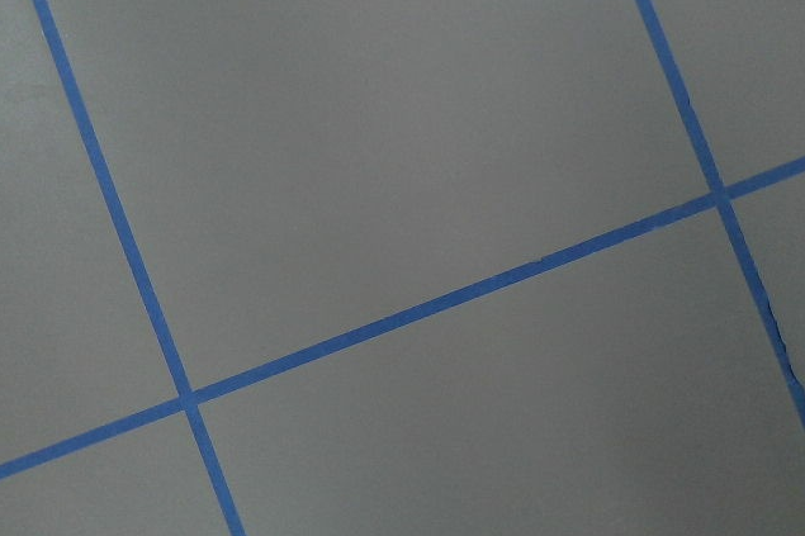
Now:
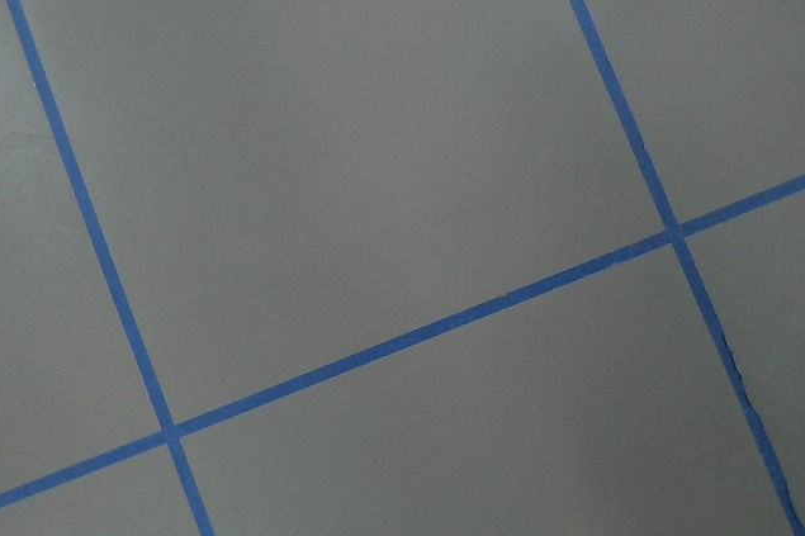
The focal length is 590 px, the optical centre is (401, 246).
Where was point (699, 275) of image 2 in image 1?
[744, 241]
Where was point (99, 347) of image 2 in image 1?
[113, 310]
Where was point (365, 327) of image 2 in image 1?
[392, 292]
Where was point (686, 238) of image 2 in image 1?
[732, 201]
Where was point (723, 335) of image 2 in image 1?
[768, 304]
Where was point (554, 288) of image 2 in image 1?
[591, 253]
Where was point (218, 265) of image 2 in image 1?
[237, 225]
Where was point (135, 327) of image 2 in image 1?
[150, 289]
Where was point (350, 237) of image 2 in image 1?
[376, 197]
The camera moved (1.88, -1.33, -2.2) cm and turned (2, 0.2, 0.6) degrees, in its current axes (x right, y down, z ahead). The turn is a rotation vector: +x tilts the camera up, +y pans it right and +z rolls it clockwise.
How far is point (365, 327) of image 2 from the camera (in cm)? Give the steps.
Match in image 1: (392, 292)
Lens distortion: small
Without the rotation = (392, 292) rotated by (-2, -0.2, -0.6) degrees = (390, 313)
Shift in x = 390 - 365 = 25 px
Pixels from centre = 390 - 401 = -11 px
Depth = (focal length * move right - pixels from centre * move ahead) / shift = (590 * 1.88 - (-11) * (-2.2)) / 25 = (1109.2 - 24.2) / 25 = 1085 / 25 = 43.4 cm
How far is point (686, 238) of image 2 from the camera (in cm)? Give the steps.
Match in image 1: (732, 201)
Lens distortion: small
Without the rotation = (732, 201) rotated by (-2, -0.2, -0.6) degrees = (728, 218)
Shift in x = 728 - 686 = 42 px
Pixels from centre = 728 - 401 = 327 px
Depth = (focal length * move right - pixels from centre * move ahead) / shift = (590 * 1.88 - 327 * (-2.2)) / 42 = (1109.2 - (-719.4)) / 42 = 1828.6 / 42 = 43.5 cm
